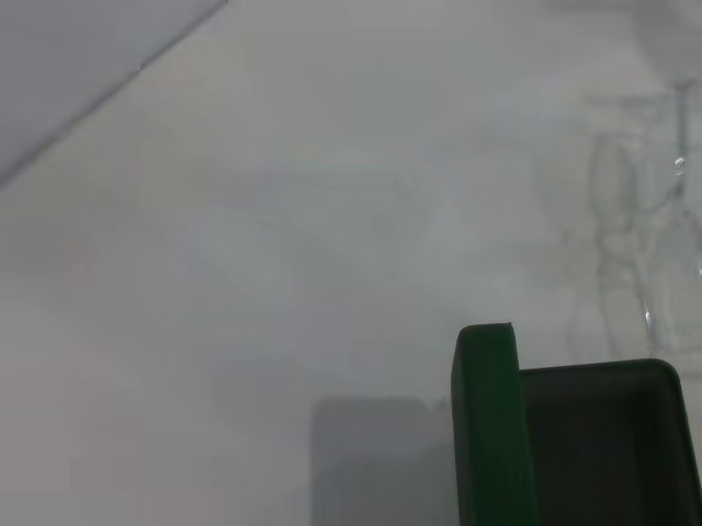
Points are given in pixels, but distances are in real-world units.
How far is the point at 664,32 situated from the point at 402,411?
0.298 meters

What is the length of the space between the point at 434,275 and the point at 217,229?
106 mm

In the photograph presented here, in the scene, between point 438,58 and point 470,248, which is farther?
point 438,58

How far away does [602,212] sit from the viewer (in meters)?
0.348

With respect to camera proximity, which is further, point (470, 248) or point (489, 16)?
point (489, 16)

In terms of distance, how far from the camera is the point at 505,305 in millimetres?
317

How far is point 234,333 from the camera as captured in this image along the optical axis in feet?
0.968

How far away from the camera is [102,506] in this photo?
0.258m

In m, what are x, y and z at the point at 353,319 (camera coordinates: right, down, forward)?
(0.005, 0.024, 0.305)

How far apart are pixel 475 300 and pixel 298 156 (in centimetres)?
11.5

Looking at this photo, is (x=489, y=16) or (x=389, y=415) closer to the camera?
(x=389, y=415)

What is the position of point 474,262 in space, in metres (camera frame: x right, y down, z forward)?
(0.064, -0.002, 0.326)

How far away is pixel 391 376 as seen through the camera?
29.5 cm

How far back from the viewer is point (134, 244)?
30.9 cm

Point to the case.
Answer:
(598, 449)

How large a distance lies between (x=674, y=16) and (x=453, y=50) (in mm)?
152

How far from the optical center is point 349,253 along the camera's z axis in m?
0.320

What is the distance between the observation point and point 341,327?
302 mm
